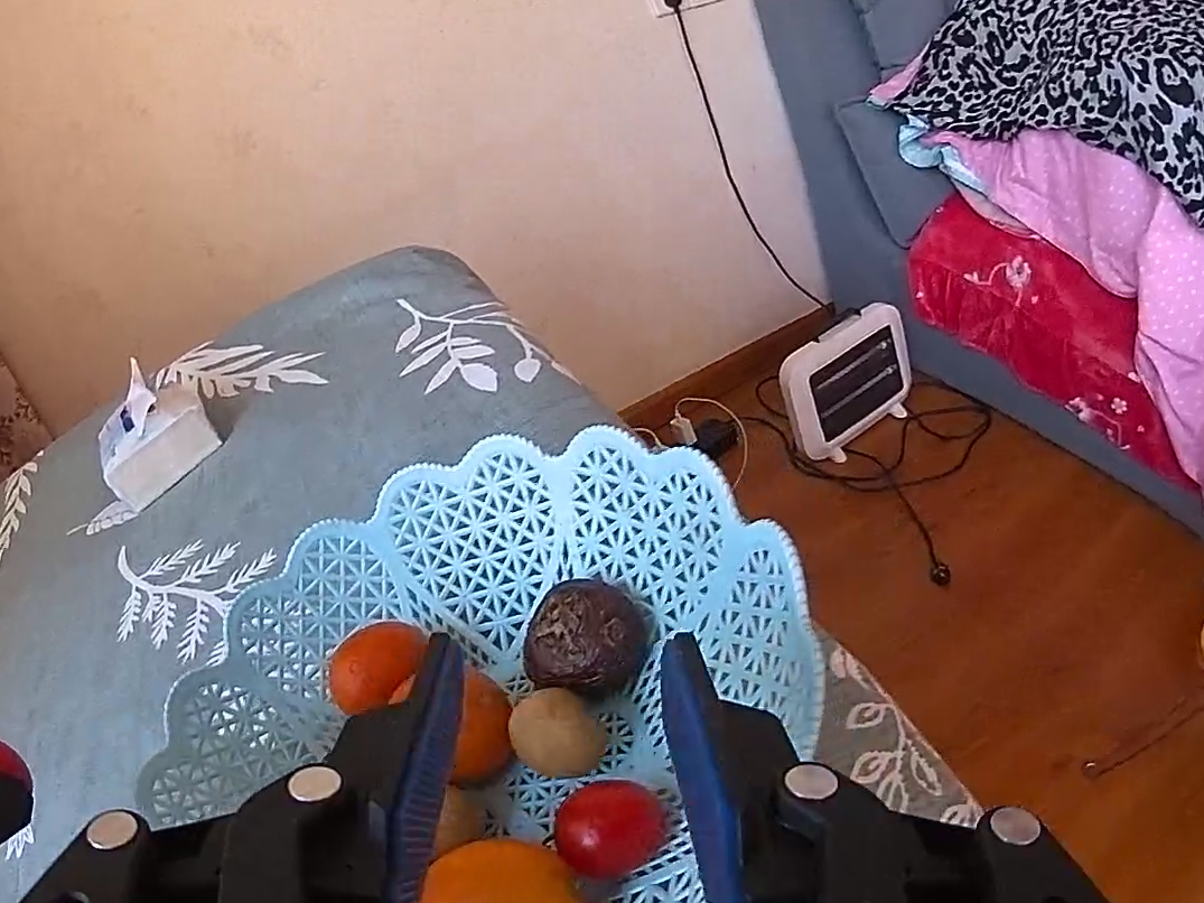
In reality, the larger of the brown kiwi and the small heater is the small heater.
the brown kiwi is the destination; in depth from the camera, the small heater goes closer
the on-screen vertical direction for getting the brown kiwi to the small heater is up
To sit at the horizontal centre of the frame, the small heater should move left.
